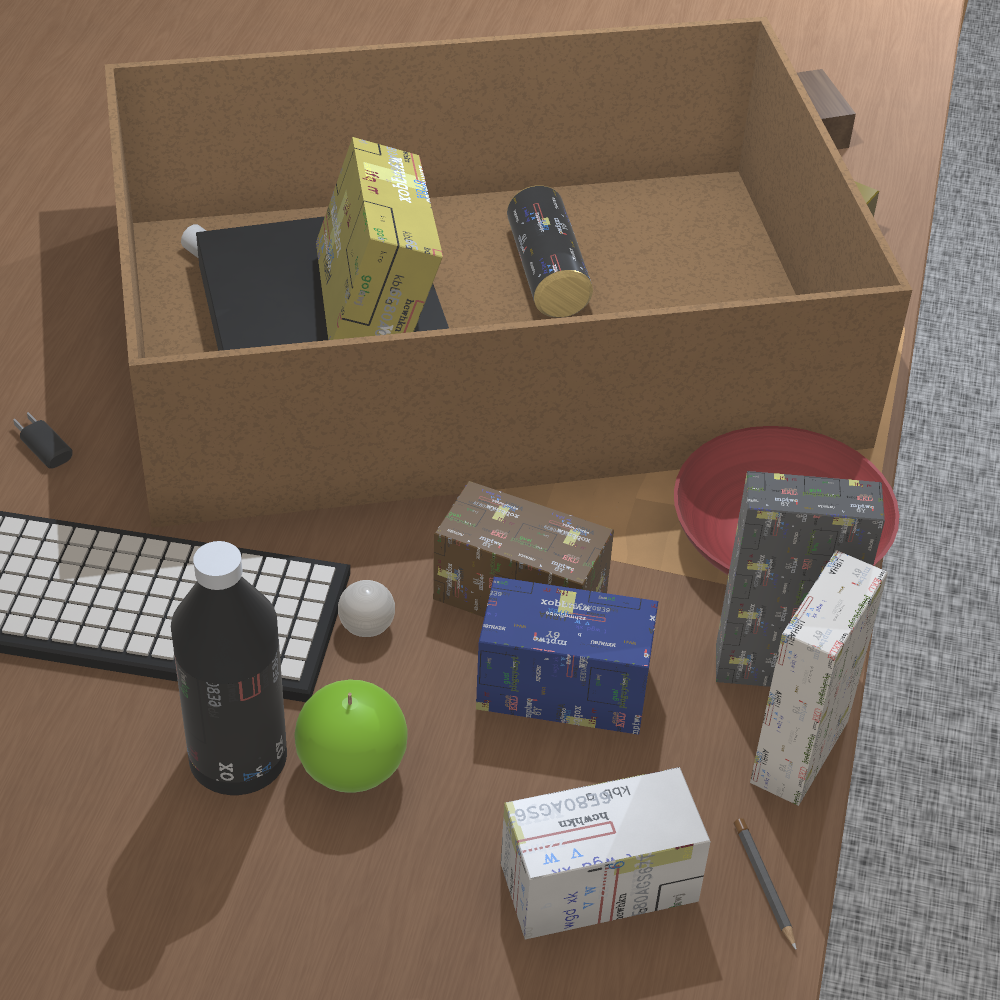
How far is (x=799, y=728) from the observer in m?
1.28

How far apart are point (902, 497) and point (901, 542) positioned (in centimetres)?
8.3

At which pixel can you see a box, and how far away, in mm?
(514, 548), 1393 mm

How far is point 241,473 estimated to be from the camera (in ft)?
4.83

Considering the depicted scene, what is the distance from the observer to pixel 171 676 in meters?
1.38

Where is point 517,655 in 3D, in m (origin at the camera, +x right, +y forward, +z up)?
(0.012, 1.330, -0.109)

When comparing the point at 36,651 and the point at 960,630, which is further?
the point at 960,630

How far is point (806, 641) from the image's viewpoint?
1222 mm

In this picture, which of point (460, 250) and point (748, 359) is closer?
point (748, 359)

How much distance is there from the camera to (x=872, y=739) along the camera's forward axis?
2225 millimetres

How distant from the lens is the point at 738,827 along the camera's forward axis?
4.292ft

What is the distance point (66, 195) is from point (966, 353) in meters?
1.42

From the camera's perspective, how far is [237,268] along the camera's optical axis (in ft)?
5.45

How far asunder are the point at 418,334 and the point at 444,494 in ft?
0.56

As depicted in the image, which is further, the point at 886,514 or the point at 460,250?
the point at 460,250

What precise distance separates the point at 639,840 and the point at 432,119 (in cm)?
79.0

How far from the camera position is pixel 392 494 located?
4.992 feet

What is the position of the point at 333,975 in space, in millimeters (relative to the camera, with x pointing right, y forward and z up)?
(-108, 1225, -307)
